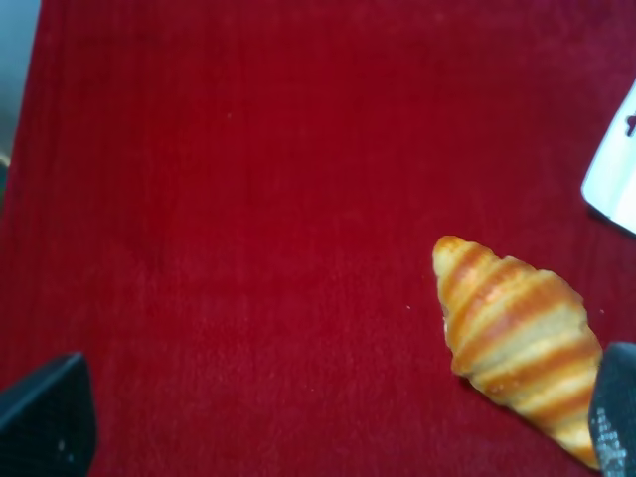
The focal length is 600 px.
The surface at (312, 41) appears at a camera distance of 46.7 cm.
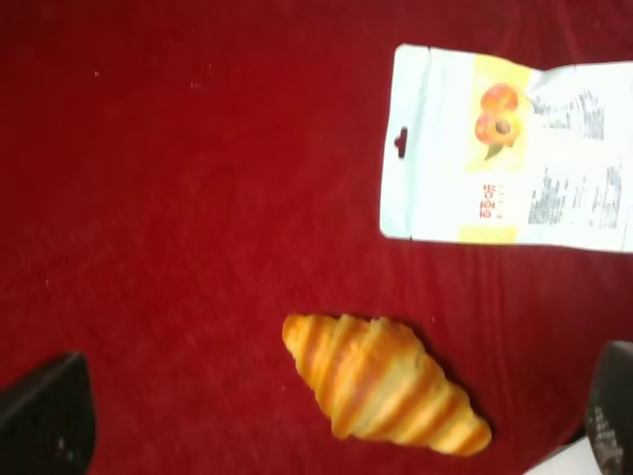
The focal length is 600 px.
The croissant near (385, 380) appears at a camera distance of 38.0 cm.
